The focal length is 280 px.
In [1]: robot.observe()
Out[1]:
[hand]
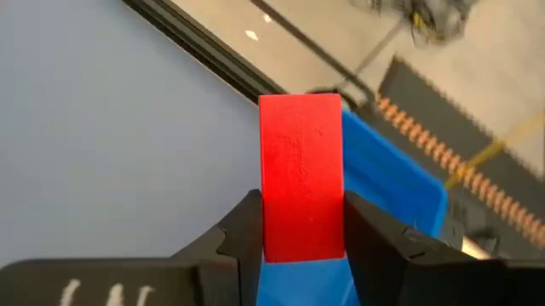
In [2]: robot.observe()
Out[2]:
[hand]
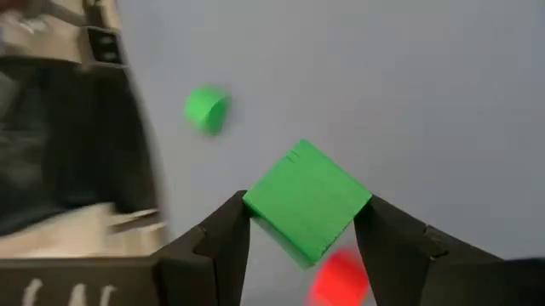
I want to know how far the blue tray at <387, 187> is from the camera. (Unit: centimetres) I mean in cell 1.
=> 23.7
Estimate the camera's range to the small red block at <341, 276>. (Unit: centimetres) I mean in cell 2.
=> 17.9
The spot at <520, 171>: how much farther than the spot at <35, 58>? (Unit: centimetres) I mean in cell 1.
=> 170.2
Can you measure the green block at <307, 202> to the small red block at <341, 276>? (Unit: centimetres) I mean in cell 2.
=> 12.0
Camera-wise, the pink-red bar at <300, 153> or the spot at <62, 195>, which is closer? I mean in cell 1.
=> pink-red bar at <300, 153>
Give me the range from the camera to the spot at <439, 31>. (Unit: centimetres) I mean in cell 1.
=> 209.8
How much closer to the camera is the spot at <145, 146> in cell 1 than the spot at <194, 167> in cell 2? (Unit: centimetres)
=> 8.4
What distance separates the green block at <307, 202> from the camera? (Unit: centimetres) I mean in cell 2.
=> 8.4
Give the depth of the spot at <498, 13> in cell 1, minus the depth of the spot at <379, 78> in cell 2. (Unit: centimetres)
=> 249.7
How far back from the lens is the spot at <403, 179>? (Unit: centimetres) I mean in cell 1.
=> 22.4
